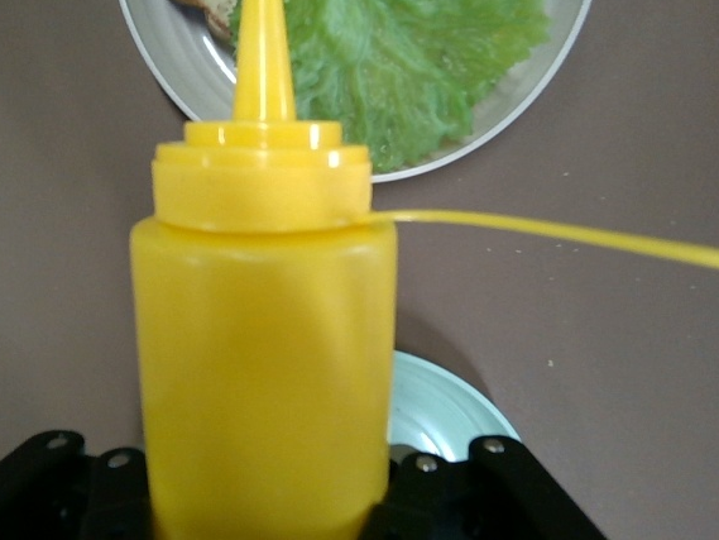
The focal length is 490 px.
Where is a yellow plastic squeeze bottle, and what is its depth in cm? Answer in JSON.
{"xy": [264, 283], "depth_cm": 7.4}
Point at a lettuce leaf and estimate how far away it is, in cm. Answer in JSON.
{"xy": [408, 27], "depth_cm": 18.8}
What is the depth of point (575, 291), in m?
0.246
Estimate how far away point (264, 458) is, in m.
0.080
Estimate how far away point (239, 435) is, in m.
0.079
